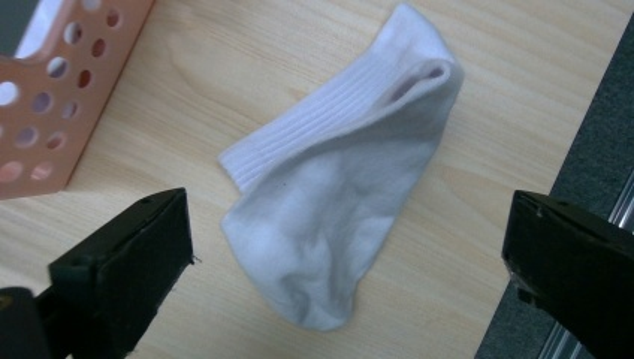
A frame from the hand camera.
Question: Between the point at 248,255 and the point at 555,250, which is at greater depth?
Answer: the point at 248,255

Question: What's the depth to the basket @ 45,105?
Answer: 12.8 cm

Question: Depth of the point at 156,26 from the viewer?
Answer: 16.3 cm

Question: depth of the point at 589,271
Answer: 6.4 cm

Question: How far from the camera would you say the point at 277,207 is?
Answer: 13.3 cm

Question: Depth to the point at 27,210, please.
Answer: 16.5 cm

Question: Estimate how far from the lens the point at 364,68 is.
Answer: 16.4 cm

